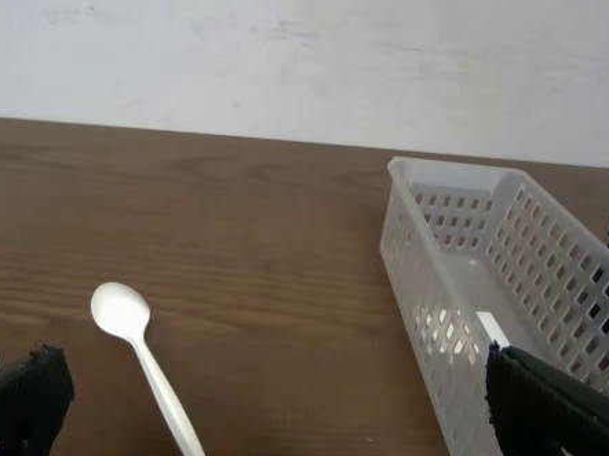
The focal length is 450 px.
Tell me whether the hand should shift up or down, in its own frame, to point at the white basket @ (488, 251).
down
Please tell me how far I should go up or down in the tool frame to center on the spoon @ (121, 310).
down: 5.2 inches
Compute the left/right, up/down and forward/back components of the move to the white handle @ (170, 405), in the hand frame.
left: 2.5 inches, then down: 5.9 inches, then forward: 4.6 inches
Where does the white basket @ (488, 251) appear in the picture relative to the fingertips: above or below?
above
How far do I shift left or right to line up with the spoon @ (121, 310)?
left: 4.3 inches
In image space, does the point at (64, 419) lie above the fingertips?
no
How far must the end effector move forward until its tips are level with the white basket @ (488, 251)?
11.4 inches
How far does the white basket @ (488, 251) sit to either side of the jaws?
right: 7.9 inches
